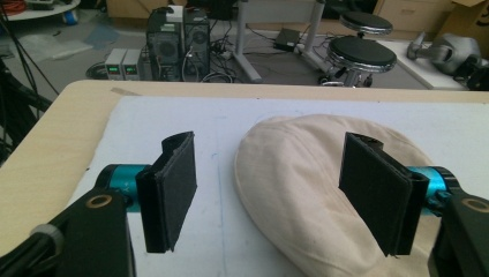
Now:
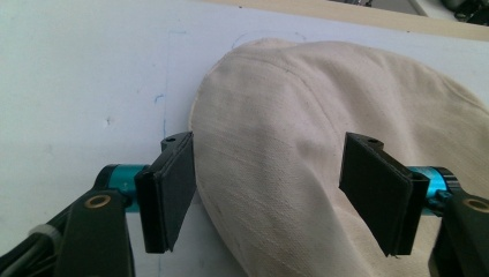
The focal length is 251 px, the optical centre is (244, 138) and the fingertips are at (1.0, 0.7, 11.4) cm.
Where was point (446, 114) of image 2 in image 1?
[391, 150]
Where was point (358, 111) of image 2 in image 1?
[331, 151]
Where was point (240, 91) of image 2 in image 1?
[262, 144]
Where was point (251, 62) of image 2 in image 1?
[266, 129]
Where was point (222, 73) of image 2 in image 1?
[251, 137]
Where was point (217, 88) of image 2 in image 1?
[249, 144]
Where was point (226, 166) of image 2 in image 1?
[257, 181]
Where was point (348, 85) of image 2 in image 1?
[323, 137]
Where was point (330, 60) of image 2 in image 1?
[310, 124]
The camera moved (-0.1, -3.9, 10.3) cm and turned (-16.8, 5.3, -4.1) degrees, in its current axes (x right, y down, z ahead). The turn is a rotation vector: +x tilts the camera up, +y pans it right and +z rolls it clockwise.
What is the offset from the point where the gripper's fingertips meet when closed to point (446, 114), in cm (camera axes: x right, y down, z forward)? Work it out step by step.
Same point in image 1: (391, 150)
Lens distortion: small
Without the rotation = (391, 150) rotated by (16.8, -5.3, 4.1) degrees = (366, 86)
Shift in x = 366 − 446 = -80 px
Pixels from centre = 366 − 244 = 122 px
Depth = (focal length × move right − pixels from centre × move ahead) / shift = (251 × (-0.1) − 122 × 10.3) / (-80) = (-25.1 − 1256.6) / (-80) = -1281.7 / (-80) = 16.0 cm
Right of the camera = (x − centre x) × depth / focal length = (446 − 244) × 16.0 / 251 = 12.9 cm
Down from the camera = (y − centre y) × depth / focal length = (114 − 138) × 16.0 / 251 = -1.5 cm
From the fingertips = (right, down, depth) − fingertips = (12.9, -1.5, 16.0) − (1.0, 0.7, 11.4) = (11.9, -2.2, 4.6) cm
Is that point where the fingertips would close? no
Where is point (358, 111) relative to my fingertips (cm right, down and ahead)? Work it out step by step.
Same point in image 1: (331, 151)
Lens distortion: small
Without the rotation = (331, 151) rotated by (16.8, -5.3, 4.1) degrees = (309, 82)
Shift in x = 309 − 358 = -49 px
Pixels from centre = 309 − 244 = 65 px
Depth = (focal length × move right − pixels from centre × move ahead) / shift = (251 × (-0.1) − 65 × 10.3) / (-49) = (-25.1 − 669.5) / (-49) = -694.6 / (-49) = 14.2 cm
Right of the camera = (x − centre x) × depth / focal length = (358 − 244) × 14.2 / 251 = 6.4 cm
Down from the camera = (y − centre y) × depth / focal length = (111 − 138) × 14.2 / 251 = -1.5 cm
From the fingertips = (right, down, depth) − fingertips = (6.4, -1.5, 14.2) − (1.0, 0.7, 11.4) = (5.4, -2.2, 2.8) cm
Is that point where the fingertips would close? no
